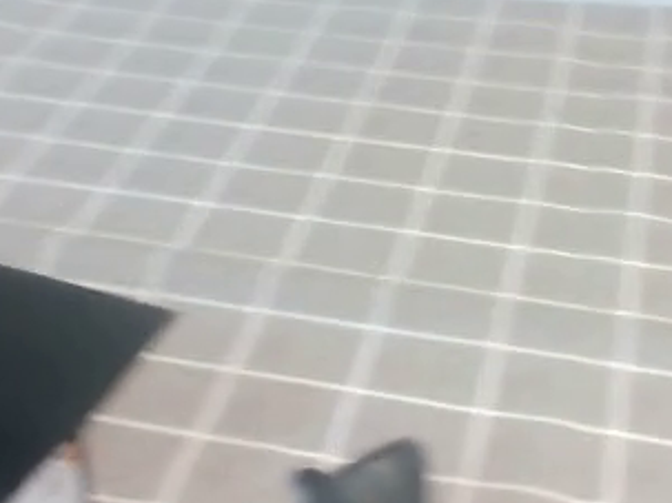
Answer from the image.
Prompt: Where along the depth axis is point (60, 12), counting from the camera (centimeters)? Number only.
Response: 79.8

Prompt: Distance of point (475, 56) from the lens (centimeters)? Number only.
Response: 76.3

Prompt: Please identify which of point (413, 293) and point (134, 21) is nearest the camera.
Response: point (413, 293)

Prompt: What distance is point (384, 380) from the camera at (centimeters)? Number only.
Response: 50.8

Prompt: Point (105, 36) is it farther from camera than point (278, 253)? Return a boolean.
Response: true

